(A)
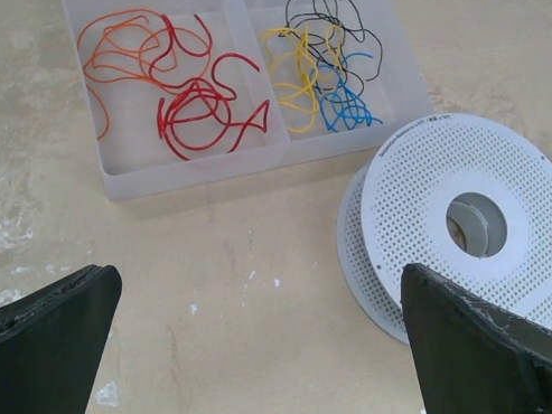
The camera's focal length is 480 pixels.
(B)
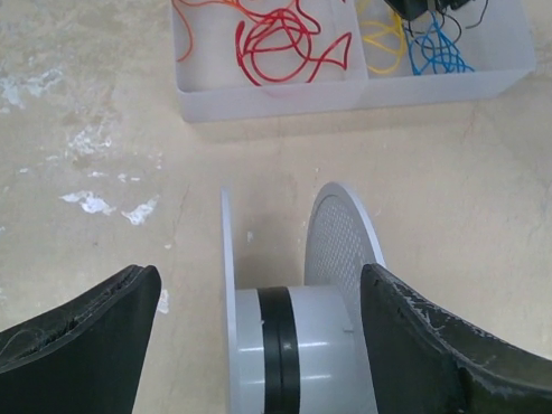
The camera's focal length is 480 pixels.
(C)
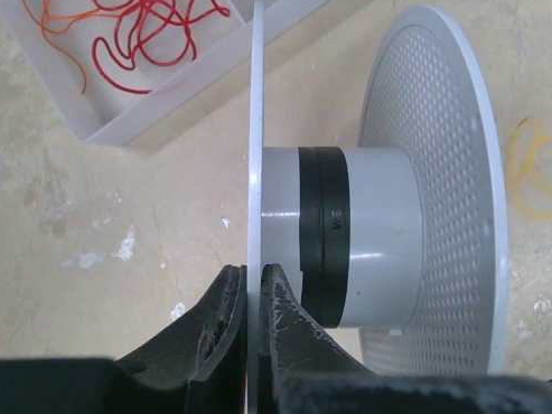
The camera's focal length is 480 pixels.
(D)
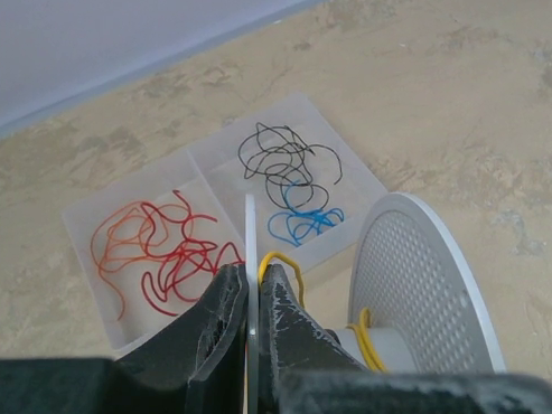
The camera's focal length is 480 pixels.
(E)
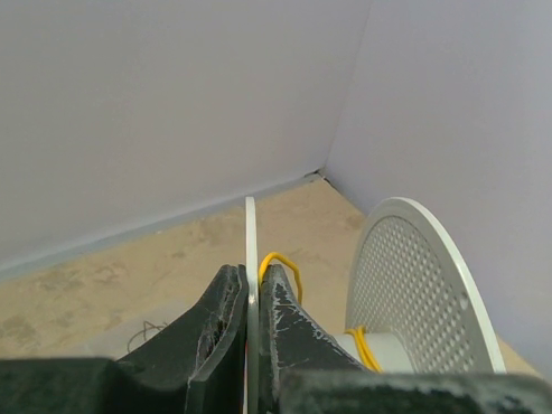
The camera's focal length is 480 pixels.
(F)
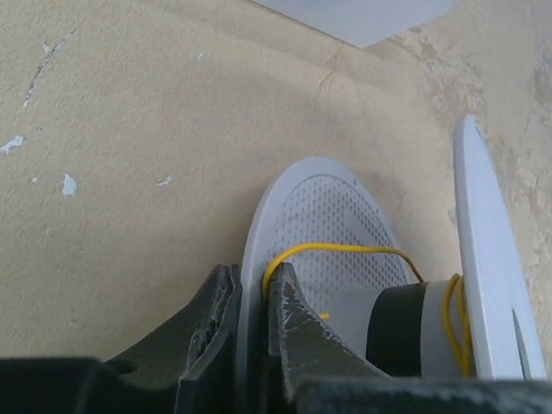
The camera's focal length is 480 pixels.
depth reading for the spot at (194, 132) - 200 mm
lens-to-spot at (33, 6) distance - 162 mm
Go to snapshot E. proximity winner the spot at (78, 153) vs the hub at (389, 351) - the hub at (389, 351)
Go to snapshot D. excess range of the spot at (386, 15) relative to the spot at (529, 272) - 213 mm
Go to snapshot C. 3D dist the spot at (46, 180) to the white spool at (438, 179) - 349 mm
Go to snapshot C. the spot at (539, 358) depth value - 360 mm
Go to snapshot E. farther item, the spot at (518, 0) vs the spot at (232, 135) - the spot at (232, 135)
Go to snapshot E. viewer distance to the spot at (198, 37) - 736 mm
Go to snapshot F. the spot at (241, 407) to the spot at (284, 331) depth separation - 26 mm
